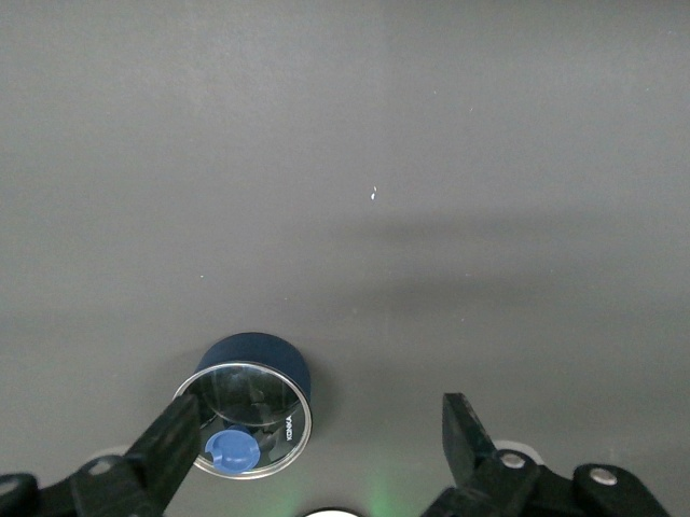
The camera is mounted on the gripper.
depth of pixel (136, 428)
60.2 centimeters
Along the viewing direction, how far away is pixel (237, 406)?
50.6 centimeters
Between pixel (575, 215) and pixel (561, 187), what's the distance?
4.3 centimeters
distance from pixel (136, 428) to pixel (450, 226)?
52.7 centimeters
